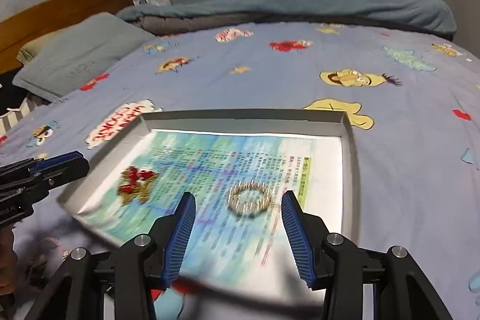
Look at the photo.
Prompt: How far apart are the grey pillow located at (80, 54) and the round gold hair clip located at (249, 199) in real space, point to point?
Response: 97.6 cm

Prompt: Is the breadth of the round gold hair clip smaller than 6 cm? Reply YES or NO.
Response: YES

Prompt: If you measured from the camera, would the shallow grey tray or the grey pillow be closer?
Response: the shallow grey tray

